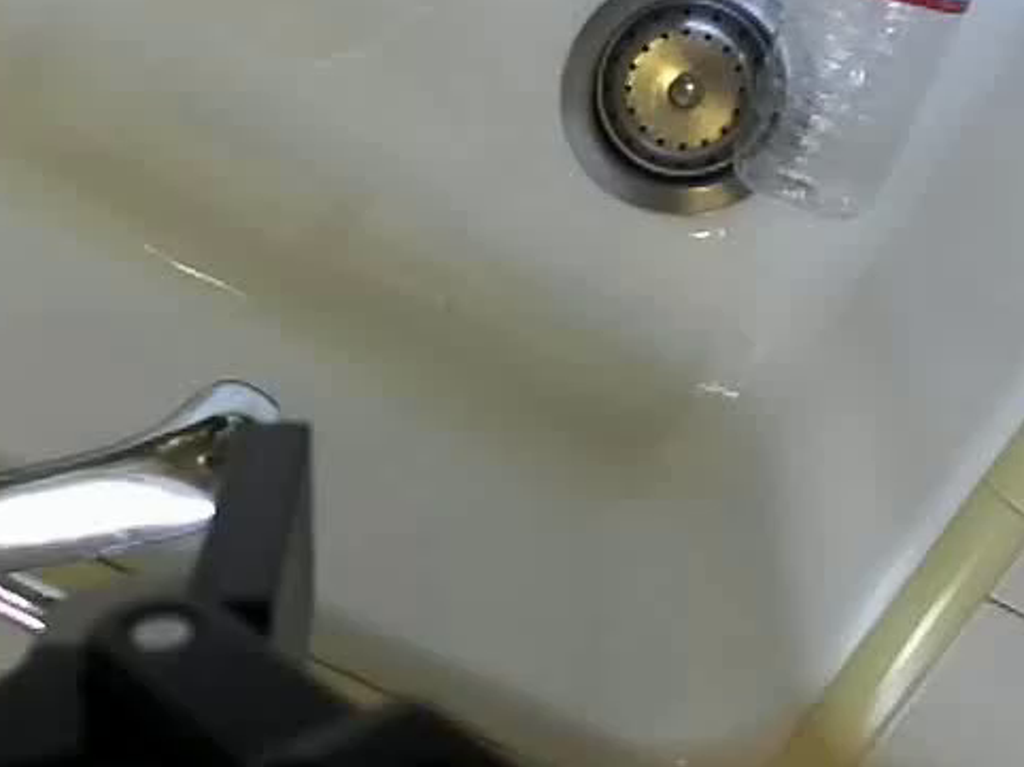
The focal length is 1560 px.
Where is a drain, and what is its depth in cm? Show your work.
Location: (676, 39)
Edge pixels: (567, 67), (752, 103)
Apparent size = √((752 - 567)² + (103 - 67)²) = 188 px
Physical size ≈ 8.5 cm
Depth = focal length × physical size / apparent size = 1560 × 8.5 / 188 = 70.5 cm
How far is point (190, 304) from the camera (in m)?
0.75
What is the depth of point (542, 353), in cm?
75.8
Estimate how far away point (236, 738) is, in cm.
10.1
